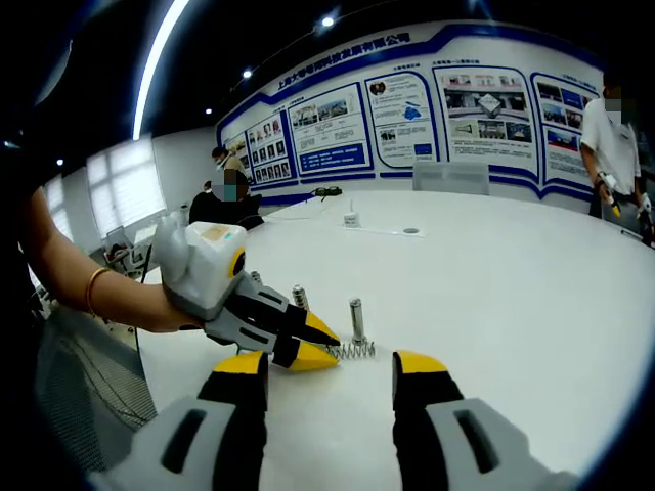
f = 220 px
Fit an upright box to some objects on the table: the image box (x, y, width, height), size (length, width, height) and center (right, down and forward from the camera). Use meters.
- silver metal cylinder: [350, 298, 16, 46], [0.012, 0.007, 0.057], [0.032, 0.083, 0.213] m

